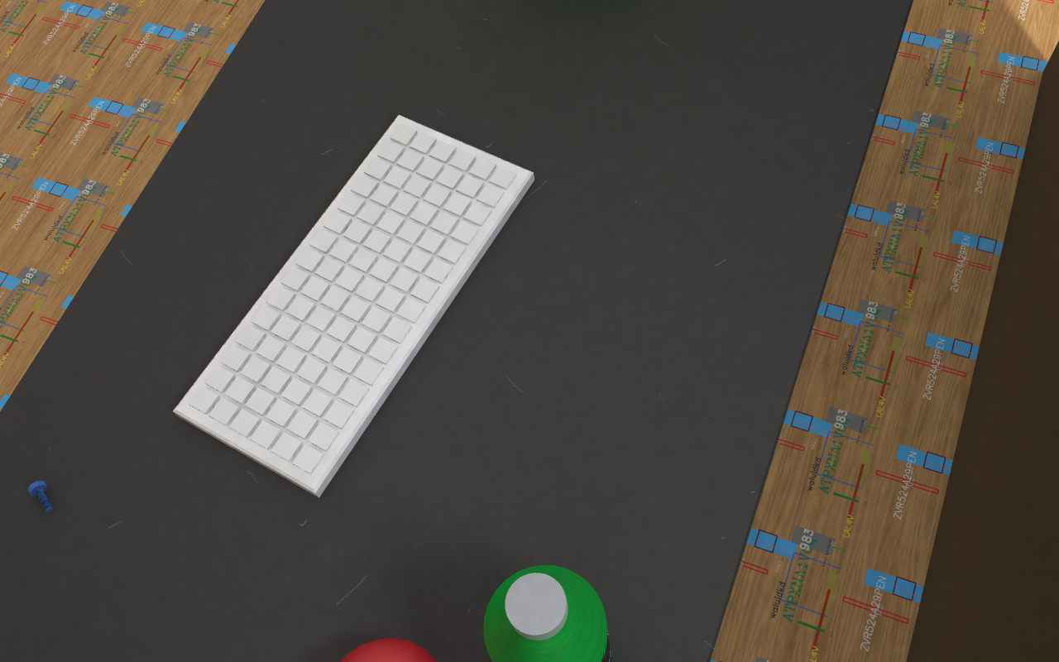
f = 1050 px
lens-to-bolt at (39, 491) distance (centimetres) = 74.9
the keyboard at (355, 304) → the spot at pixel (203, 330) length (centimetres) = 12.4
line length the spot at pixel (193, 324) to the bottle at (546, 619) (centimetres) = 43.1
Euclidean distance the bolt at (39, 491) to the spot at pixel (667, 427) (centimetres) = 45.0
the bottle at (546, 619) camera range (centimetres) = 50.4
real distance the spot at pixel (376, 333) to the spot at pixel (484, 658) (centimetres) = 24.7
camera range to the spot at pixel (193, 324) (centimetres) = 81.0
the keyboard at (355, 304) depth from viewpoint (centimetres) = 78.5
